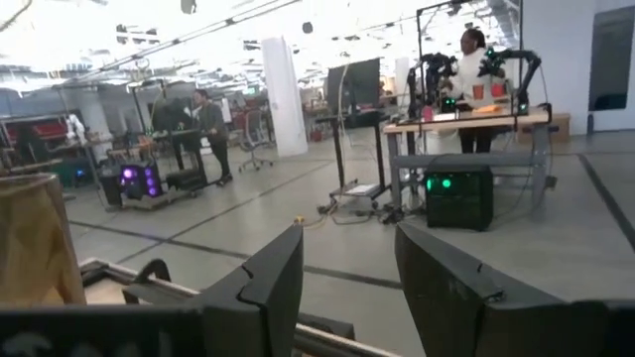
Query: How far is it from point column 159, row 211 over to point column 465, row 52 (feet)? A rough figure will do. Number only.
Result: 14
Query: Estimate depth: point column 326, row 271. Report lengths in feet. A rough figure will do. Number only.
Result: 8
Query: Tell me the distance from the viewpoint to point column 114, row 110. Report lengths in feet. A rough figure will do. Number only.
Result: 16
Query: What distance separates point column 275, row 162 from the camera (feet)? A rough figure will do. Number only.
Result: 20
